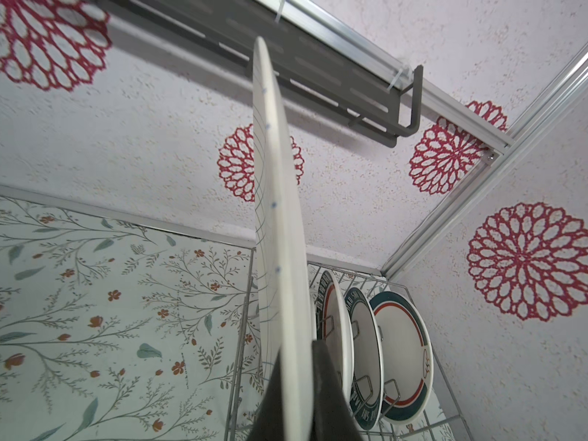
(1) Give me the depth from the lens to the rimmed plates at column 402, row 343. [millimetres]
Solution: 398 mm
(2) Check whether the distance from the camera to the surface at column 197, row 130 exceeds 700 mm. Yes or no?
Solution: No
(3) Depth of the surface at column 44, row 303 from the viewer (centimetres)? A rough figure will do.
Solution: 35 cm
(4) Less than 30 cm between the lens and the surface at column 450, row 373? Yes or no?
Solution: No
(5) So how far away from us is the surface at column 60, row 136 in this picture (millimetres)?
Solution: 422 mm
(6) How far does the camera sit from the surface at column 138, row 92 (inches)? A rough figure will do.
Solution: 16 in
